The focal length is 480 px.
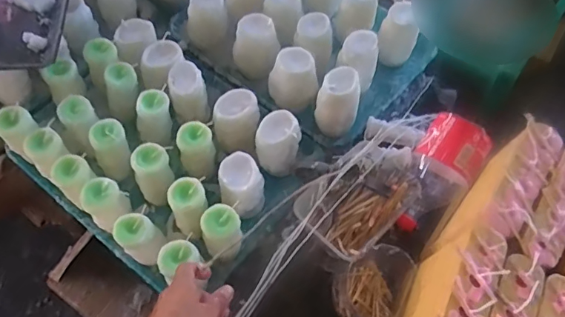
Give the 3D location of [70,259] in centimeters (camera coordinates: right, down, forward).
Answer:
(-54.8, 26.2, 123.2)

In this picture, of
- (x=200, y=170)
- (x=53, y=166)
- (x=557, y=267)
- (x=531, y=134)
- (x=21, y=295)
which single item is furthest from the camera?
(x=21, y=295)

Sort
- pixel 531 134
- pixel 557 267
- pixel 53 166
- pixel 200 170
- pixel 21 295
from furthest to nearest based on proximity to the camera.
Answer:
pixel 21 295, pixel 200 170, pixel 53 166, pixel 531 134, pixel 557 267

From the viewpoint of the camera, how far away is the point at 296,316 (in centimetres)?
65.8

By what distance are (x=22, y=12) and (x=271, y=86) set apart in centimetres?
42.3

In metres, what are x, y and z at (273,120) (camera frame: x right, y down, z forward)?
(-0.014, -0.060, 0.744)

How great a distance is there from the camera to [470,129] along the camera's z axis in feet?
2.26

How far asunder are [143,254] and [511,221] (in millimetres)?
474

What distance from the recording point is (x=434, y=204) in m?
0.73

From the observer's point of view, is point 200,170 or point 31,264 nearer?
point 200,170

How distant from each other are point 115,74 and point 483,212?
22.74 inches

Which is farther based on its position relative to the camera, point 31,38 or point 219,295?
point 31,38

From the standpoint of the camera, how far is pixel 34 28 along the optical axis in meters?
0.77

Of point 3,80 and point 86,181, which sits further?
point 3,80

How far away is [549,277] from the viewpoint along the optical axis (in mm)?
507

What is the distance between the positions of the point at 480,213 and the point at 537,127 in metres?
0.13

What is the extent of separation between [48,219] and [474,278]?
4.127 ft

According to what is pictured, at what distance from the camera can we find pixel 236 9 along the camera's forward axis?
0.91 metres

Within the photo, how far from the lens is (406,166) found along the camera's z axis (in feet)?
2.47

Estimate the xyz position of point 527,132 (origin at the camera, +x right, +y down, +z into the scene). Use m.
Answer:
(0.302, -0.032, 0.587)

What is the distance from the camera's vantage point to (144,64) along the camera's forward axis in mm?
796

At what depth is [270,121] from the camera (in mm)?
746

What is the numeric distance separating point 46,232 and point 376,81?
1.06m
